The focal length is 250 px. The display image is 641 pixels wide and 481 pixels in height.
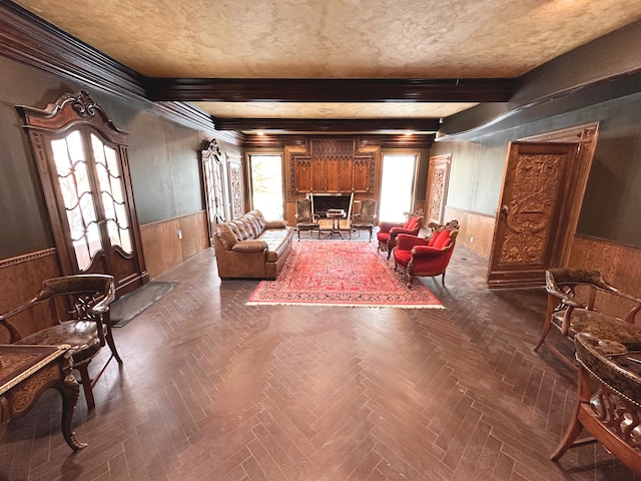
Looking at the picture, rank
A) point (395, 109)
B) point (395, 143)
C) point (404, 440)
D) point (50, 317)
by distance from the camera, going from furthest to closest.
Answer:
point (395, 143) → point (395, 109) → point (50, 317) → point (404, 440)

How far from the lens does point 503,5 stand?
2.10 metres

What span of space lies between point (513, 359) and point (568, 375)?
38 cm

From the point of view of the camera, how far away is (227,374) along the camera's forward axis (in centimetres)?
219

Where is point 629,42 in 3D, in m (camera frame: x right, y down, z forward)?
(2.76, -1.77, 2.26)

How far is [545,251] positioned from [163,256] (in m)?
6.41

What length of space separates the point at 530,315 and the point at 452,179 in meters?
4.70

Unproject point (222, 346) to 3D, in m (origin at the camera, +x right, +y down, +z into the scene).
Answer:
(-0.99, 1.07, 2.55)

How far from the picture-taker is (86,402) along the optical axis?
187cm

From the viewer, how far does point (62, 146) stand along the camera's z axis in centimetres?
277

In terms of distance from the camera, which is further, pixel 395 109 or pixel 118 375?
pixel 395 109

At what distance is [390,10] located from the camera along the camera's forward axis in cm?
219

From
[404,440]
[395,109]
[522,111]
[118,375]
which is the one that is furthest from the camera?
[395,109]

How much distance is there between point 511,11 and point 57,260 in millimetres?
5003

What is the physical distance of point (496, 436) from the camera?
1.67 m

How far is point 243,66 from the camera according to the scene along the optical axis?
331cm

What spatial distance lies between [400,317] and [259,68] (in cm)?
371

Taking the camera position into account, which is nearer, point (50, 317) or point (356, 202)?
point (50, 317)

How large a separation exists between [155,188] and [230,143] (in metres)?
3.88

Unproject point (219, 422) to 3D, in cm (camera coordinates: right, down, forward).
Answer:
(-70, 127, 176)

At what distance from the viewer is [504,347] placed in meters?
2.55

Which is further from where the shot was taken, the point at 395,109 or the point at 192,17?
the point at 395,109

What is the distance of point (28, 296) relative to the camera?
7.93 feet
